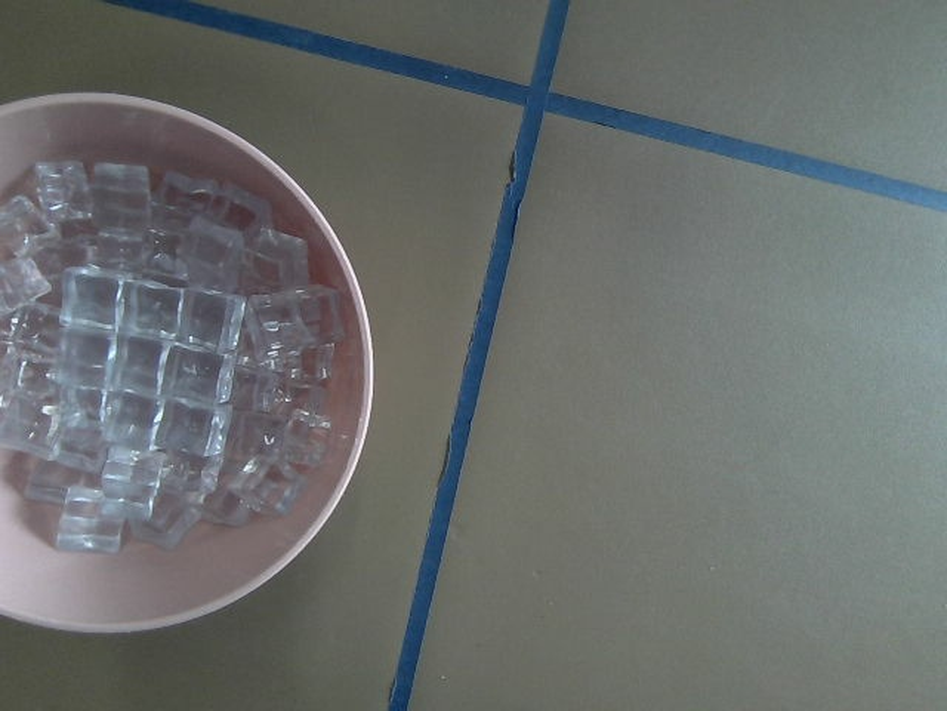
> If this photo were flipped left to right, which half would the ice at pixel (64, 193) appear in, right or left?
Right.
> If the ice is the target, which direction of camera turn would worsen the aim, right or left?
Right.
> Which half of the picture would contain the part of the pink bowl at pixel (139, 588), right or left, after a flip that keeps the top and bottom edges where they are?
Right.
